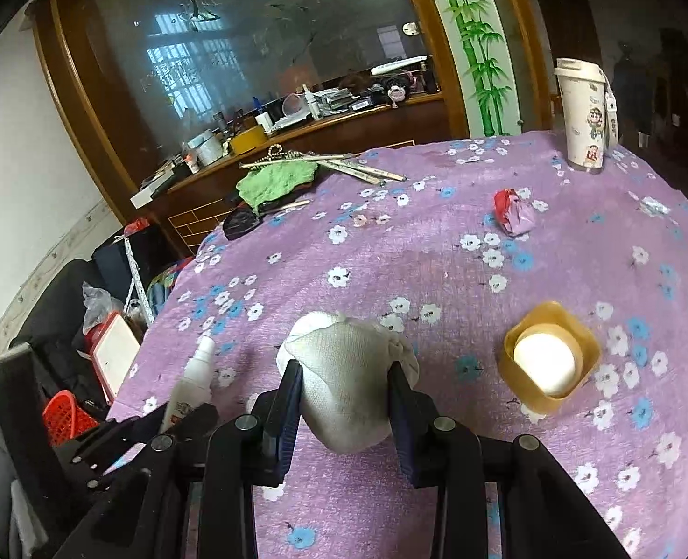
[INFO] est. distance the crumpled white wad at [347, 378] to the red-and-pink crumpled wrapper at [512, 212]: 26.0 cm
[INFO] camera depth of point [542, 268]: 22.5 cm
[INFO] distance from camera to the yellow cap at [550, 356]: 16.5 cm
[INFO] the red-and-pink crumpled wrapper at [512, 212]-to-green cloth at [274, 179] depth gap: 21.4 cm
